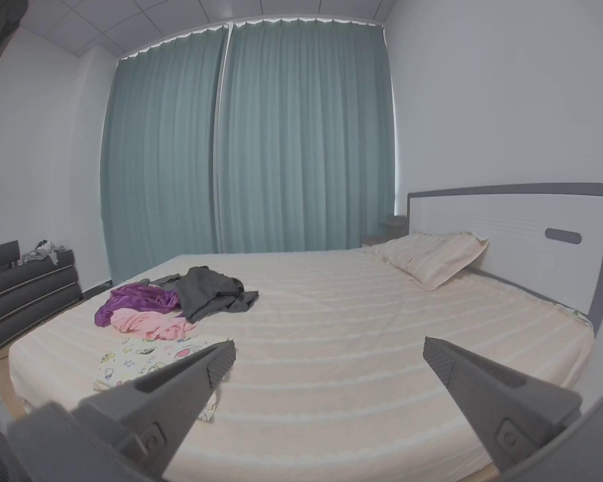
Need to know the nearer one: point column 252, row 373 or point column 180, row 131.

point column 252, row 373

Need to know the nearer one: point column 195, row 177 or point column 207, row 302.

point column 207, row 302

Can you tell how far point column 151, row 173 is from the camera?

about 5.9 feet

